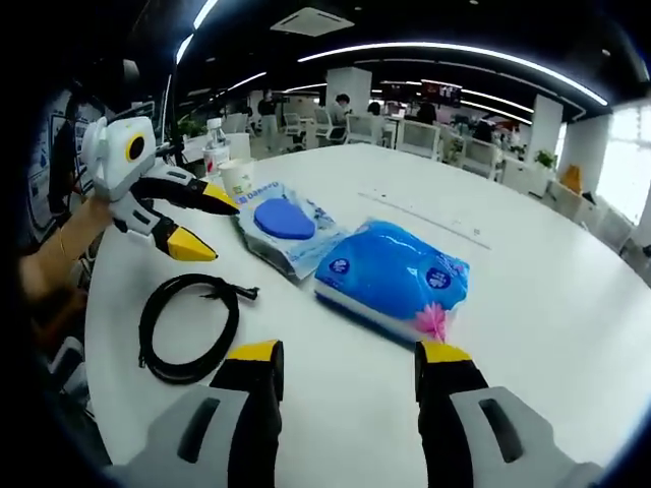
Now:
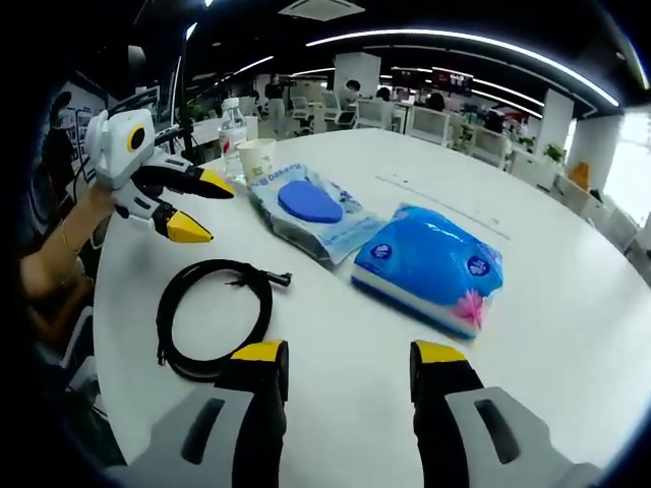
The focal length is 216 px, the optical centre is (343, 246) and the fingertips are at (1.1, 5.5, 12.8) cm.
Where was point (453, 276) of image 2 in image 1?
[411, 289]
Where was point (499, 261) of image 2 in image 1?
[465, 273]
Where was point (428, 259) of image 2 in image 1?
[386, 273]
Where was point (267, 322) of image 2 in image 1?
[234, 332]
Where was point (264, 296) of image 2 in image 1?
[233, 308]
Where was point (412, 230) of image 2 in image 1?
[369, 243]
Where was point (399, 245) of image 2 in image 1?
[356, 259]
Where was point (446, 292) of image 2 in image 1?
[404, 306]
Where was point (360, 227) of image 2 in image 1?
[329, 242]
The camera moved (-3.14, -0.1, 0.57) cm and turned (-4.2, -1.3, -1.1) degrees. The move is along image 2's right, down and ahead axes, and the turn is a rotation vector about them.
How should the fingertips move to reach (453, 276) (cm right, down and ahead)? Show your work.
In image 1: (411, 289)
Lens distortion: too large to triangulate
Depth by eye ≈ 15.3 cm
Right of the camera ≈ 8.6 cm
Down from the camera ≈ 2.3 cm
From the fingertips = (right, down, depth) - fingertips = (8.6, 2.3, 15.3) - (1.1, 5.5, 12.8) = (7.5, -3.2, 2.5) cm
Would the fingertips close on that exact spot? no
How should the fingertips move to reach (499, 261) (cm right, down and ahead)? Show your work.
In image 1: (465, 273)
Lens distortion: too large to triangulate
Depth by eye ≈ 15.5 cm
Right of the camera ≈ 13.8 cm
Down from the camera ≈ 1.3 cm
From the fingertips = (right, down, depth) - fingertips = (13.8, 1.3, 15.5) - (1.1, 5.5, 12.8) = (12.7, -4.2, 2.7) cm
Would the fingertips close on that exact spot? no
